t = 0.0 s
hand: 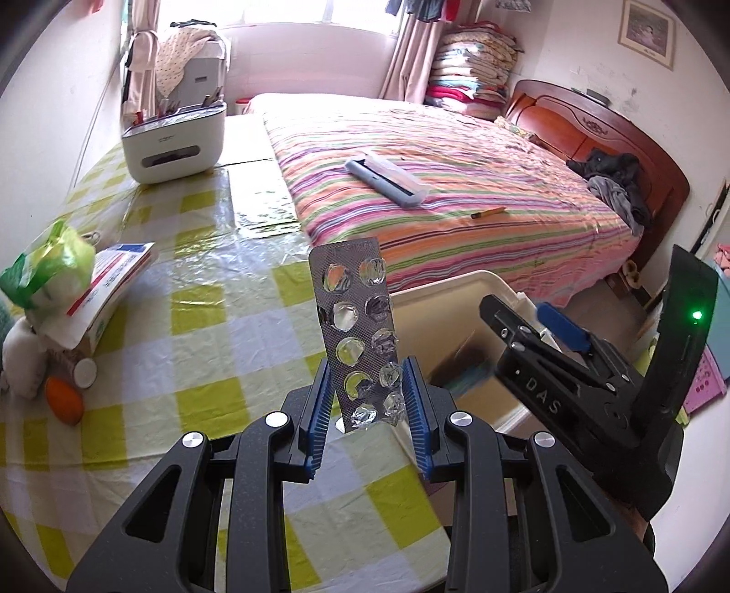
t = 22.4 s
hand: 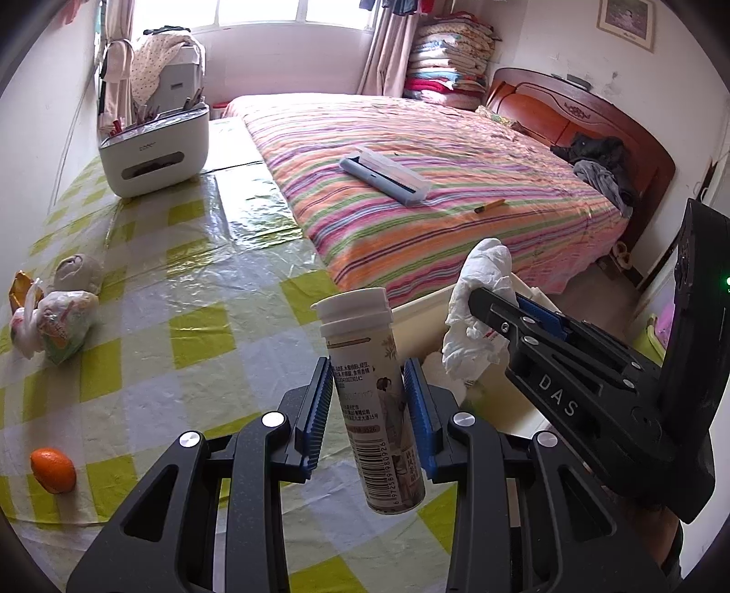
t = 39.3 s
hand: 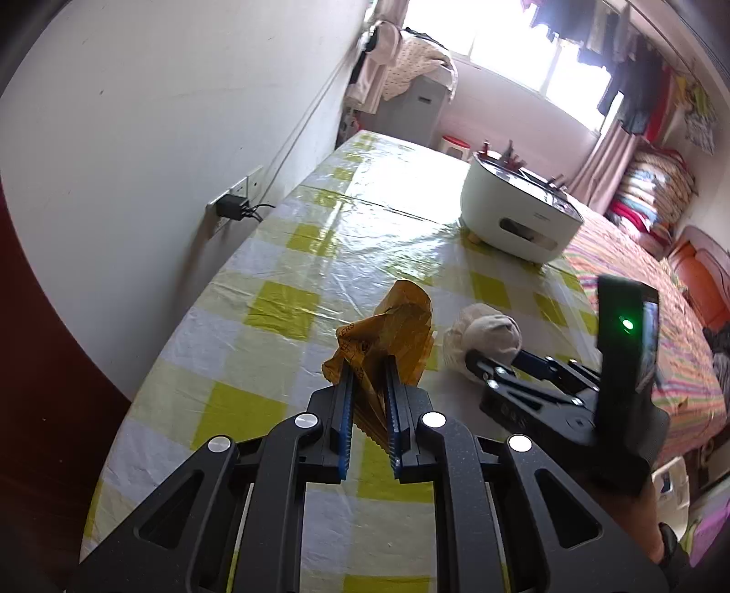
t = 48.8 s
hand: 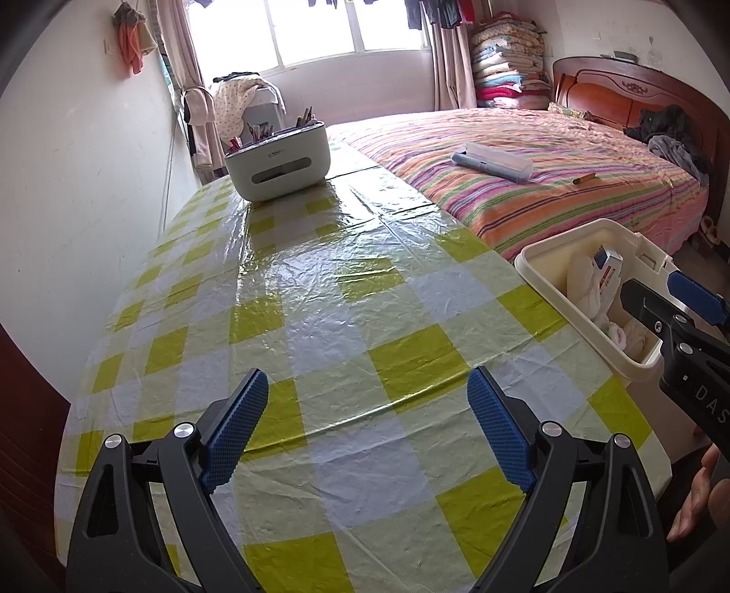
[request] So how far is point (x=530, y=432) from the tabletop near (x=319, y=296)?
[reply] 8.4 inches
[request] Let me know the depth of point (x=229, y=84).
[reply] 55.1 inches
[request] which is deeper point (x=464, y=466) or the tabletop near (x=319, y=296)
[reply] the tabletop near (x=319, y=296)
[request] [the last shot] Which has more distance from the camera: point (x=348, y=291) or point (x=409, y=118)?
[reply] point (x=409, y=118)
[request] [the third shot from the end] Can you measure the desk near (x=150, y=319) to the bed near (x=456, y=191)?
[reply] 19.0 inches
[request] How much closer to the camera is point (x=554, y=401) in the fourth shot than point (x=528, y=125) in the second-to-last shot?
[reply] 69.4 inches
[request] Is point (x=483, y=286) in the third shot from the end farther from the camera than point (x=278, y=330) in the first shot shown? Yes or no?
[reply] no
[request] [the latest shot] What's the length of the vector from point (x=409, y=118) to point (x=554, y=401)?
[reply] 50.4 inches
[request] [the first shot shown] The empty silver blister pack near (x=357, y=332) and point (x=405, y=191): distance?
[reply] 13.8 inches
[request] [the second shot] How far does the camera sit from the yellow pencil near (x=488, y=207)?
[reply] 17.0 inches
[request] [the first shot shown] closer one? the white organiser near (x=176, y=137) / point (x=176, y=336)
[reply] point (x=176, y=336)
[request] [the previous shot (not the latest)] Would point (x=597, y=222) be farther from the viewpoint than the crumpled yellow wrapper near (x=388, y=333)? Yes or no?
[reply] yes
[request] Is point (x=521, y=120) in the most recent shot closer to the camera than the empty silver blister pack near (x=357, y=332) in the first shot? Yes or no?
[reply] no
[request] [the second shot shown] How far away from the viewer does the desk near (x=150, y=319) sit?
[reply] 8.0 inches
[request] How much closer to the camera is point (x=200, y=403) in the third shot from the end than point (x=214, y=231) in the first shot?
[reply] 5.7 inches
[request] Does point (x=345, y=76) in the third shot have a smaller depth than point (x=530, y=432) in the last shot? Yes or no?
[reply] no
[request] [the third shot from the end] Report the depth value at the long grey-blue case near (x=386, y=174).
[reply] 16.0 inches
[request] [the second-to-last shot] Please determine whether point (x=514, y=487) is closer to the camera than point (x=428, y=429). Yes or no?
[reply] yes
